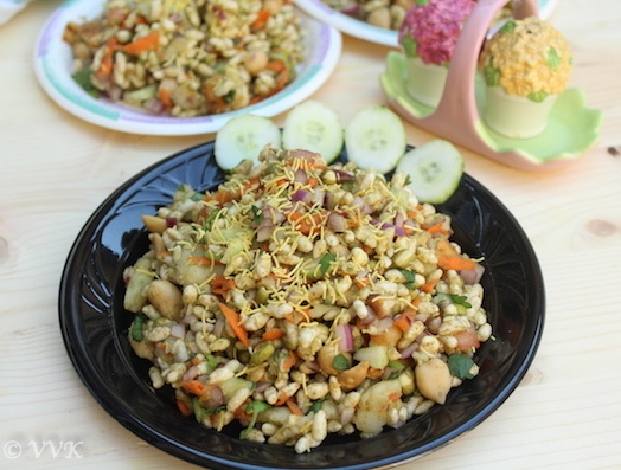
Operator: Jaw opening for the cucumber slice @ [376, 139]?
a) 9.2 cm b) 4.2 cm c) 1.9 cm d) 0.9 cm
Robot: b
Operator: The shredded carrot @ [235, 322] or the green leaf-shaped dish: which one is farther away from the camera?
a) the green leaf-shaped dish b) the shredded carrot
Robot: a
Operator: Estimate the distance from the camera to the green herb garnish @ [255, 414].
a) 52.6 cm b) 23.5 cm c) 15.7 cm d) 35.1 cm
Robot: a
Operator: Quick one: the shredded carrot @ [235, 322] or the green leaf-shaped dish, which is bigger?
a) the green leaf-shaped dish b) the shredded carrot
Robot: a
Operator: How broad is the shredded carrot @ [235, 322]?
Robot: 0.6 cm
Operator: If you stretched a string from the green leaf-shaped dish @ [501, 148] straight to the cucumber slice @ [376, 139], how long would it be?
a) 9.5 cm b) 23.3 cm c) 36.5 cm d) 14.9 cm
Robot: a
